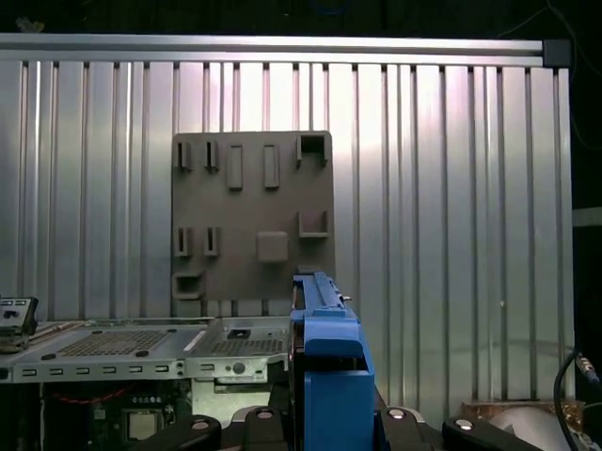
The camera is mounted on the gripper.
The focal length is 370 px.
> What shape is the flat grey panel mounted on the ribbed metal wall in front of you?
Roughly square
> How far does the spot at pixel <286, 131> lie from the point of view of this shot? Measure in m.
roughly 0.485 m
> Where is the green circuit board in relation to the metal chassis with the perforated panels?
The green circuit board is below the perforated metal chassis.
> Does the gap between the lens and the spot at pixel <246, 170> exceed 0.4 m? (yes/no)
yes
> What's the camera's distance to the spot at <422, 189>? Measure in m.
roughly 0.494 m
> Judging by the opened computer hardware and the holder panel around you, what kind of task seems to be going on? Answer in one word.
Disassembly
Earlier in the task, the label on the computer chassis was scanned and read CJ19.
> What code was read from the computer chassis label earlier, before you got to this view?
The code read from the chassis label was CJ19.
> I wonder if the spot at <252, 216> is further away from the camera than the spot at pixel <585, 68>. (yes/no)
no
